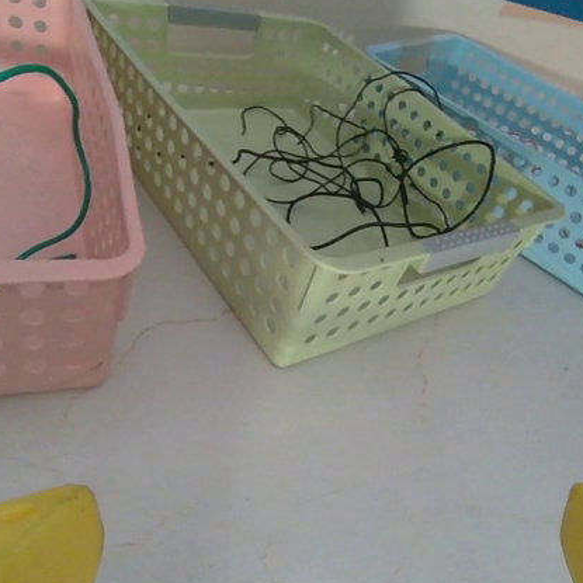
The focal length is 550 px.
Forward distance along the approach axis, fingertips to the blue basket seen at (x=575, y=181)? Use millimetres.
338 mm ahead.
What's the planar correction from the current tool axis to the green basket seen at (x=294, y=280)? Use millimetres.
You'd move 15 mm left and 26 mm down.
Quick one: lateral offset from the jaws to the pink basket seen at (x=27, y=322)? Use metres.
Looks like 0.110 m left.
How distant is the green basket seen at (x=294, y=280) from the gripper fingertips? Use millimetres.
164 mm.
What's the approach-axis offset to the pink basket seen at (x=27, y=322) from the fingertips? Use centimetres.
About 10.8 cm, forward only.
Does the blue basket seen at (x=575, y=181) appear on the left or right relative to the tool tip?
Pretty sure it's right.
